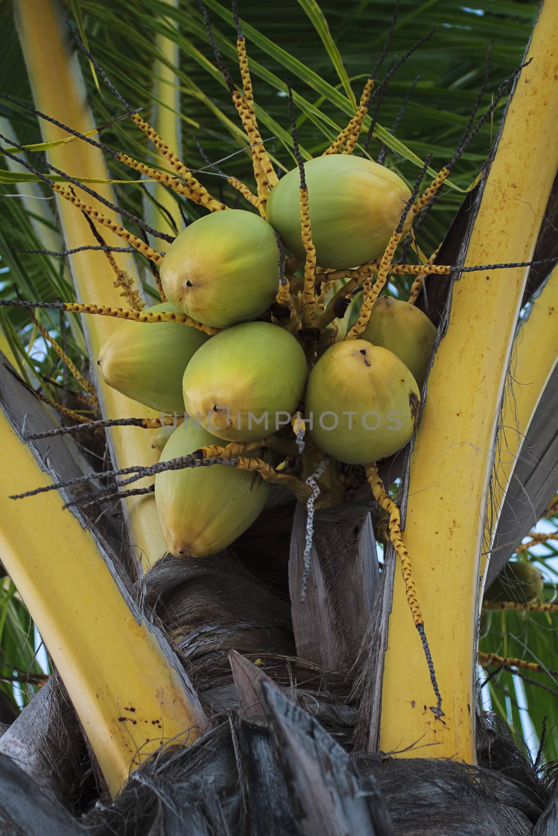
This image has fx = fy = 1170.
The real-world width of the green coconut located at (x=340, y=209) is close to 0.18 meters.
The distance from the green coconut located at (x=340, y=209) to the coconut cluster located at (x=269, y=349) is 0.26 meters.
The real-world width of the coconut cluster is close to 0.47 meters.
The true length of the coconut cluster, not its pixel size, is 0.71 meters.
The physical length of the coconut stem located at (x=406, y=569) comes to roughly 0.42 meters.
